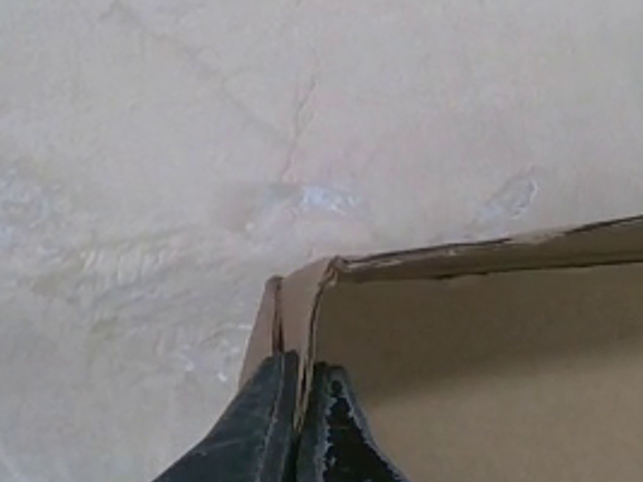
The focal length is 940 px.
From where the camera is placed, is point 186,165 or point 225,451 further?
point 186,165

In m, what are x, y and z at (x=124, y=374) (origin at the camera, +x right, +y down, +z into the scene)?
(-0.070, 0.048, 0.337)

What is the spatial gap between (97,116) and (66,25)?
44 millimetres

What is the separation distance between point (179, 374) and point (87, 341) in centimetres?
3.5

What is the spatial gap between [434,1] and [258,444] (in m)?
0.334

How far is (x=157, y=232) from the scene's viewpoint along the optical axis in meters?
0.357

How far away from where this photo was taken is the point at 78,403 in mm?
332

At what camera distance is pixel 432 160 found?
383mm

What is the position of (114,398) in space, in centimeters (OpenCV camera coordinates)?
(-7.3, 5.6, 33.4)

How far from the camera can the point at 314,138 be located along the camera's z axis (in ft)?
1.245

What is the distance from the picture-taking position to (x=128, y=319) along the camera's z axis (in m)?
0.345

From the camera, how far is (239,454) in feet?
0.343

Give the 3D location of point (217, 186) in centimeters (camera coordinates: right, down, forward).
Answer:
(-4.0, -2.1, 36.7)

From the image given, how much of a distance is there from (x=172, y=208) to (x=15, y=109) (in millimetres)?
73

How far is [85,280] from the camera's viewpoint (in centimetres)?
34.8

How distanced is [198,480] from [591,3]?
14.80 inches

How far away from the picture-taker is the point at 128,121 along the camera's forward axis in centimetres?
37.2

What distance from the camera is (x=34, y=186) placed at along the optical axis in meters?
0.358

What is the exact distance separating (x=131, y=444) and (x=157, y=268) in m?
0.065
